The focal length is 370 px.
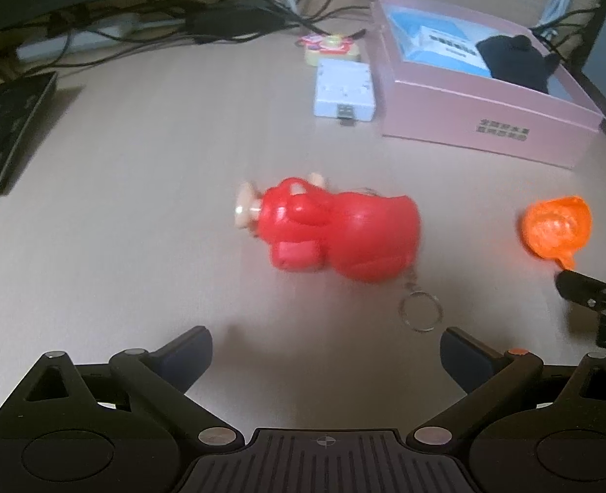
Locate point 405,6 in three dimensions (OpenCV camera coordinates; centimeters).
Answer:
(11.0, -26.7, 33.1)

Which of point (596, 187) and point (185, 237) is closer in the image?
point (185, 237)

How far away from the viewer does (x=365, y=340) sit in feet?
0.58

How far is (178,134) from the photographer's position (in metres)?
0.26

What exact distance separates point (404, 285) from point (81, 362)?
0.587 ft

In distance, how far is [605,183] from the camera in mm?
266

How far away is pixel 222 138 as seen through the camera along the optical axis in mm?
255

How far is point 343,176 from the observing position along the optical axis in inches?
9.41

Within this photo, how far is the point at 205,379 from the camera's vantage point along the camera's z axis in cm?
16.1

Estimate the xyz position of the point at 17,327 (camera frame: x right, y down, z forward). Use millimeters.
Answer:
(-169, 48, 164)

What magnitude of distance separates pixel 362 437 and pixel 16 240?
0.829ft

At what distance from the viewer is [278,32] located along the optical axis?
371mm

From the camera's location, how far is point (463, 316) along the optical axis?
0.606 feet

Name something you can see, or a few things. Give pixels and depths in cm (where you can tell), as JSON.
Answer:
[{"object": "pink box", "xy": [485, 124], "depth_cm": 24.3}, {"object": "white USB adapter", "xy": [346, 89], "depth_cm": 27.1}, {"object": "small yellow trinket", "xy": [331, 48], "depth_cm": 31.2}, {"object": "key ring", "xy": [419, 312]}]

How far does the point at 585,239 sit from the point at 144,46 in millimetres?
461

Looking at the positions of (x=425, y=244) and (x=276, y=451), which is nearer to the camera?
(x=276, y=451)

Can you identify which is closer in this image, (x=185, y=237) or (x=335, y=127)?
(x=185, y=237)

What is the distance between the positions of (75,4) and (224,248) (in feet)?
1.00
